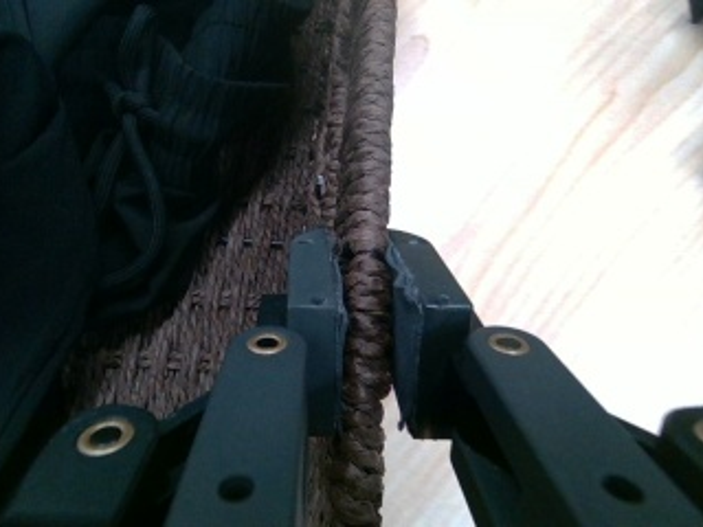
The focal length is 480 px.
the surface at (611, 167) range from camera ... 26 cm.
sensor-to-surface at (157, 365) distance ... 18 cm.
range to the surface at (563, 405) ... 6 cm.
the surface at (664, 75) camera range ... 28 cm.
